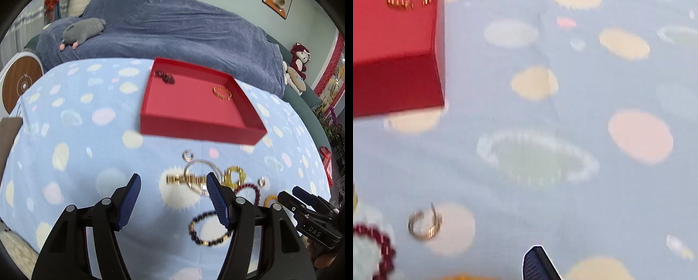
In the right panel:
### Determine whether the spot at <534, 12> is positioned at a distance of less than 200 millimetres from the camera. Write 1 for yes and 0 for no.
0

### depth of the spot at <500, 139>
Approx. 21.0 centimetres

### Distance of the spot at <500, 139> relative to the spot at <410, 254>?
Approx. 8.9 centimetres

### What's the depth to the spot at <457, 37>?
Approx. 27.9 centimetres

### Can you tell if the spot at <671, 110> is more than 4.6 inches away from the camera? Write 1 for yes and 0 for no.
1

